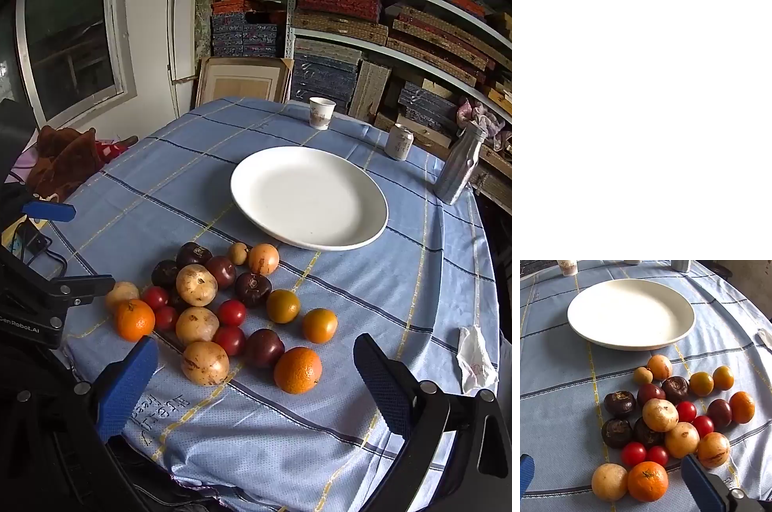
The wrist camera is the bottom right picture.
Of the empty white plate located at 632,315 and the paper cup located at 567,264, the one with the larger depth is the paper cup.
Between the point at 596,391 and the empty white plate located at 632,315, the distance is 19.2 cm.
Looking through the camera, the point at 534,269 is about 99.4 cm away.
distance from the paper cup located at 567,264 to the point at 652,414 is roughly 56.7 cm
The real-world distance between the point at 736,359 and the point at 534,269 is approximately 149.9 cm.
